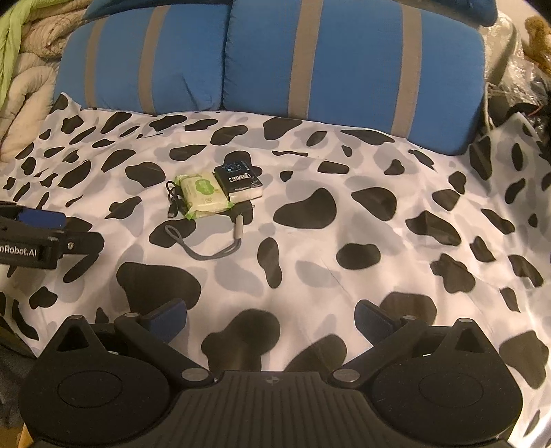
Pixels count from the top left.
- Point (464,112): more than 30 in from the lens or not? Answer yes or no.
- no
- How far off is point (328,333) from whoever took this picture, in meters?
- The depth is 0.218 m.
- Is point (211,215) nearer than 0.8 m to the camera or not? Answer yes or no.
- yes
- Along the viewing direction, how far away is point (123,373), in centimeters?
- Looks like 5.1 cm.
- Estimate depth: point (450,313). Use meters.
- 0.220 m.
